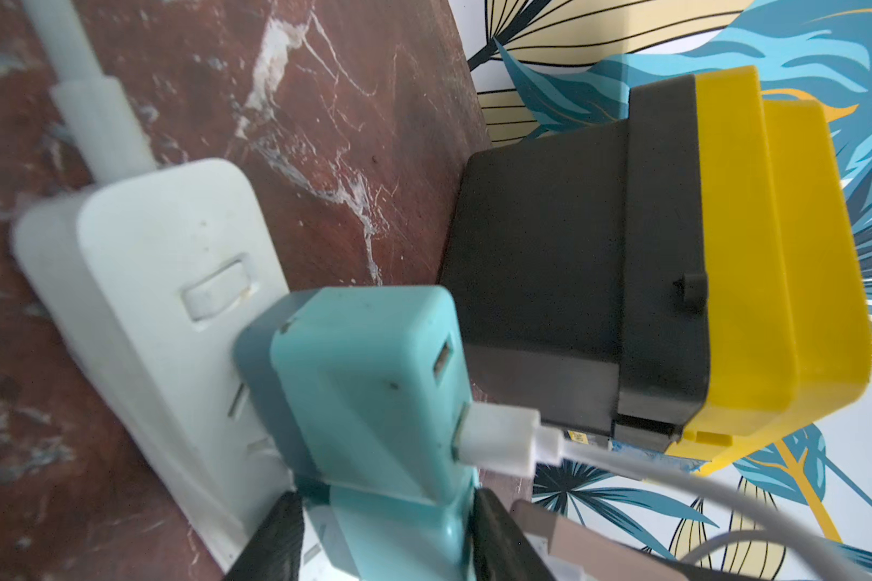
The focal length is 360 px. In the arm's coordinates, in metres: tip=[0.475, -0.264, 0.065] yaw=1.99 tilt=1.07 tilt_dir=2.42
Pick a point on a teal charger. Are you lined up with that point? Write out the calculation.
Teal charger: at (350, 358)
Spot straight below the gripper: (383, 504)
Gap right in the picture ≈ -0.023 m
Gap up in the picture ≈ 0.043 m
Picture right, in the arm's axes = (cos(yaw), sin(yaw)) = (cos(1.99), sin(1.99)) = (-0.407, 0.913)
Picture up, in the arm's axes = (-sin(yaw), cos(yaw)) = (-0.913, -0.407)
Move = gap right · picture right + gap up · picture up = -0.023 · (-0.407, 0.913) + 0.043 · (-0.913, -0.407) = (-0.030, -0.038) m
New position = tip + move = (0.475, -0.264) + (-0.030, -0.038) = (0.445, -0.302) m
Distance to move = √((-0.030)² + (-0.038)²) = 0.048 m
Lined up (within 0.02 m)? 0.048 ≥ 0.02, so no
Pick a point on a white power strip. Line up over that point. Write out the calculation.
White power strip: at (149, 261)
Spot straight below the gripper: (383, 504)
Gap right in the picture ≈ -0.041 m
Gap up in the picture ≈ 0.060 m
Picture right, in the arm's axes = (cos(yaw), sin(yaw)) = (cos(1.99), sin(1.99)) = (-0.407, 0.913)
Picture up, in the arm's axes = (-sin(yaw), cos(yaw)) = (-0.913, -0.407)
Move = gap right · picture right + gap up · picture up = -0.041 · (-0.407, 0.913) + 0.060 · (-0.913, -0.407) = (-0.038, -0.062) m
New position = tip + move = (0.475, -0.264) + (-0.038, -0.062) = (0.437, -0.326) m
Distance to move = √((-0.038)² + (-0.062)²) = 0.073 m
Lined up to begin with (within 0.02 m)? 0.073 ≥ 0.02, so no
